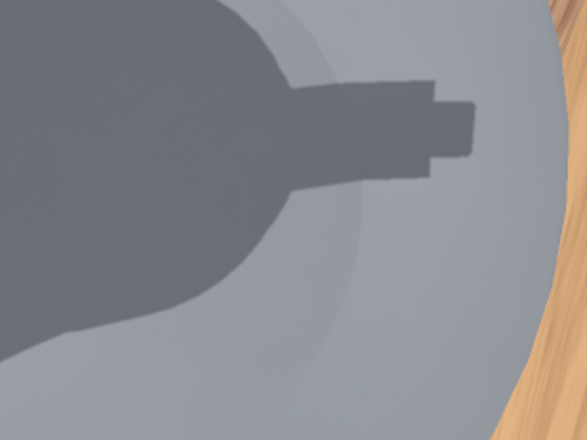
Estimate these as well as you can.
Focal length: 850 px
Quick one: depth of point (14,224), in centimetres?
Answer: Somewhere near 19.6 cm.
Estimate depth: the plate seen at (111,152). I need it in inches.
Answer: Its depth is about 7.9 in.
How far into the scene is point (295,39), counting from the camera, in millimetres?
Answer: That's 211 mm.
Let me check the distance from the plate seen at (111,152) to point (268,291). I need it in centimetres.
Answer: The distance is about 5.8 cm.
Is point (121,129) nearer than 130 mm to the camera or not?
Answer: no
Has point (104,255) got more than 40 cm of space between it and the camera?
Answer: no
